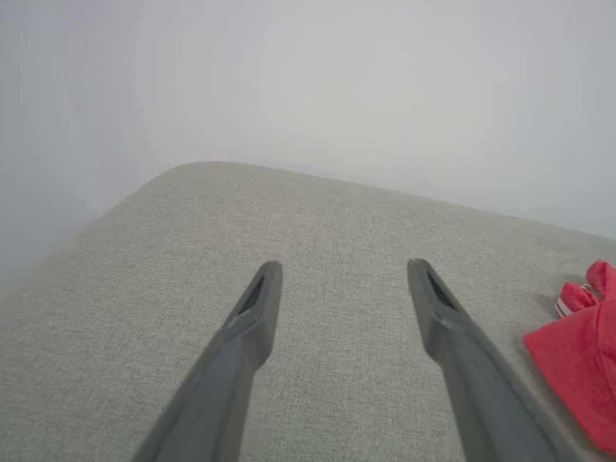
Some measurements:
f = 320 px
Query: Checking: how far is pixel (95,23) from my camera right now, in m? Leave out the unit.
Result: 0.572
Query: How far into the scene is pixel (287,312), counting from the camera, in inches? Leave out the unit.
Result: 10.8
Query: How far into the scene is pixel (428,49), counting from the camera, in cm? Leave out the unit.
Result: 50.3
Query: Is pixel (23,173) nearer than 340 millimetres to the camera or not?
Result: No
